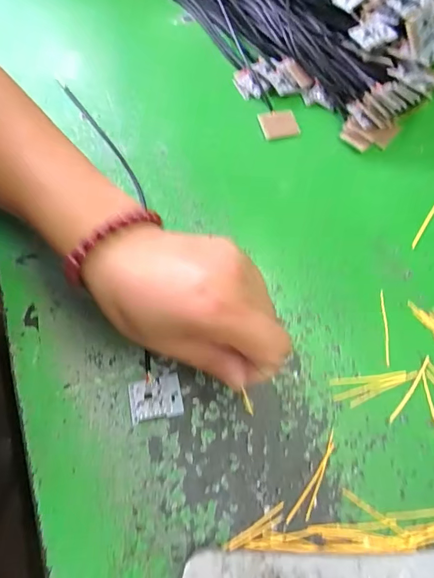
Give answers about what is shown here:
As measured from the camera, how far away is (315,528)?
0.216 meters

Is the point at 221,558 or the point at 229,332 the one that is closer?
the point at 229,332

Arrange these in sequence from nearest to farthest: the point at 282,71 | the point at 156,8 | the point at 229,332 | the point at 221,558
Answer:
the point at 229,332 → the point at 221,558 → the point at 282,71 → the point at 156,8

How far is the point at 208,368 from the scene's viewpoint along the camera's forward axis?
20.2cm

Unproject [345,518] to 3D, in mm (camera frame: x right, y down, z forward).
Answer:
(75, 134, 219)

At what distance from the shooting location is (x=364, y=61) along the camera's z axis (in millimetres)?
325

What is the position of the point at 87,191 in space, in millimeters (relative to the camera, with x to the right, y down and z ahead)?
(-73, -55, 209)

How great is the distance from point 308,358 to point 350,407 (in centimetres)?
4.0

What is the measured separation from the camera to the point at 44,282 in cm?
26.5

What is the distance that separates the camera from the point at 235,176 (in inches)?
13.45

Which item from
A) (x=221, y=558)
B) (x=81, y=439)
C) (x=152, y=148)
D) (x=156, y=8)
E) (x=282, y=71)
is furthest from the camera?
(x=156, y=8)

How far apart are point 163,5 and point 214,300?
362mm

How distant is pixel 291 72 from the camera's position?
338mm

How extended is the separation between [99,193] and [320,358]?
174mm

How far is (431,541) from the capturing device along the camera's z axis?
0.216 m

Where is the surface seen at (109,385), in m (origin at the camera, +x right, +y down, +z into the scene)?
(-0.069, 0.062, 0.240)

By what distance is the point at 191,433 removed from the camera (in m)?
0.234

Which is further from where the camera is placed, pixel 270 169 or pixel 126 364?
pixel 270 169

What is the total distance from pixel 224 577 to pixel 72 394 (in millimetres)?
134

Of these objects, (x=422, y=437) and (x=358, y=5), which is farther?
(x=358, y=5)

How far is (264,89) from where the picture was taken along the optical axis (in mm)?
338

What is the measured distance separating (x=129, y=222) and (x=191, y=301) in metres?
0.061

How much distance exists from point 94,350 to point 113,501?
3.56 inches
